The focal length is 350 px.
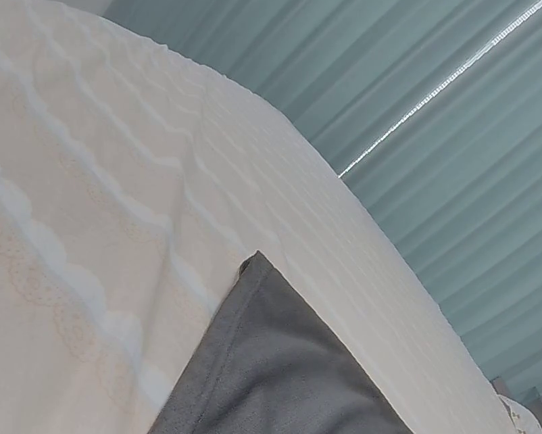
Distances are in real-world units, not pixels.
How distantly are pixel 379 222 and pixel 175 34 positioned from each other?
56.47 inches

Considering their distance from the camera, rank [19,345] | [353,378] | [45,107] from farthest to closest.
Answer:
[353,378] → [45,107] → [19,345]

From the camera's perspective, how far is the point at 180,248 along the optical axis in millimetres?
221

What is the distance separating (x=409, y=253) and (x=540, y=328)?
0.811 metres

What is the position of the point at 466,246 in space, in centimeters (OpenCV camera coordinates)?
(91.2, 10.0, 155.5)

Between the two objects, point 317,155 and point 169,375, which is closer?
point 169,375

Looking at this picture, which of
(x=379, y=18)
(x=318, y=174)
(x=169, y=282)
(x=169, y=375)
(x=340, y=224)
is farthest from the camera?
(x=379, y=18)

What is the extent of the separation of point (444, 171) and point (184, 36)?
4.758ft

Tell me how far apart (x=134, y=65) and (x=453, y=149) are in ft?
4.853

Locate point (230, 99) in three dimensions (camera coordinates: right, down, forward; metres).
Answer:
(-0.079, -0.243, 0.722)

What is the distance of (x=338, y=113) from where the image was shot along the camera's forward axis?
5.326 ft

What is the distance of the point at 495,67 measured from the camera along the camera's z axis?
1447mm

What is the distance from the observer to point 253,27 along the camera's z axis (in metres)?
1.701

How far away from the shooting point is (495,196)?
4.936ft

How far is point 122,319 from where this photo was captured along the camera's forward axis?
5.66 inches

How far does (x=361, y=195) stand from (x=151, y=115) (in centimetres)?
138.9

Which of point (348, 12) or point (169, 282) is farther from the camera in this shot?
point (348, 12)

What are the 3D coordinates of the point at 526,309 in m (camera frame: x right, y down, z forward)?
(1.273, 0.379, 1.507)

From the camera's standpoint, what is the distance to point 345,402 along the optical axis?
23.9cm

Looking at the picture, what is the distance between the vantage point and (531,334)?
1509 mm

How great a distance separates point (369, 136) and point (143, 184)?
149.7 cm

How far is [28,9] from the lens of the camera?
0.984 feet

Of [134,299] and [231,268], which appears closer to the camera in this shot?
[134,299]
